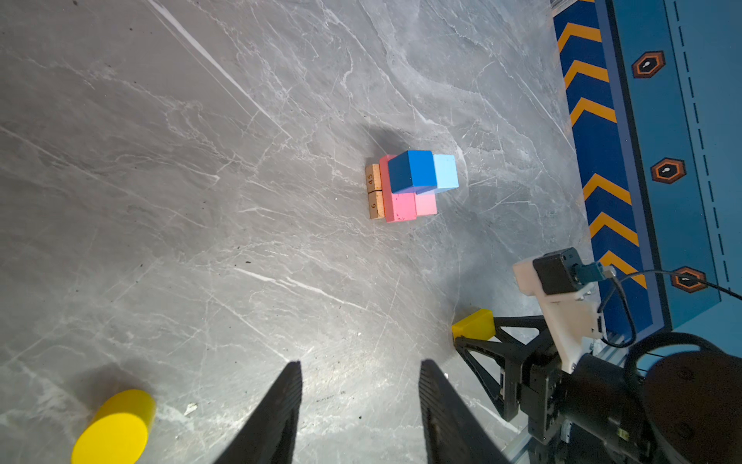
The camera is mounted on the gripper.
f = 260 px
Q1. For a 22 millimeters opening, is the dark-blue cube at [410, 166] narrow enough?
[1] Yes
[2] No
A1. 2

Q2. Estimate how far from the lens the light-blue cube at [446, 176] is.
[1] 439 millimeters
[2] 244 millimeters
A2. 2

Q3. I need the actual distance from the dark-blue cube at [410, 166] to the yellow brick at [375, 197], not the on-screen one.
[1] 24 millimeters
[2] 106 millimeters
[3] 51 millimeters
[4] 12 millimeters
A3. 3

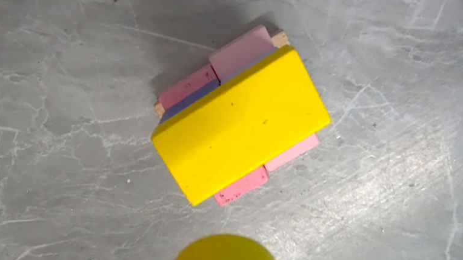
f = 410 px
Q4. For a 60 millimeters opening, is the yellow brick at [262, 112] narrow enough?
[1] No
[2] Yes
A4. 2

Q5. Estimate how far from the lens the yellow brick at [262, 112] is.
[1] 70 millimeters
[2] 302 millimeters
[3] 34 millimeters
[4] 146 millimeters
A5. 4

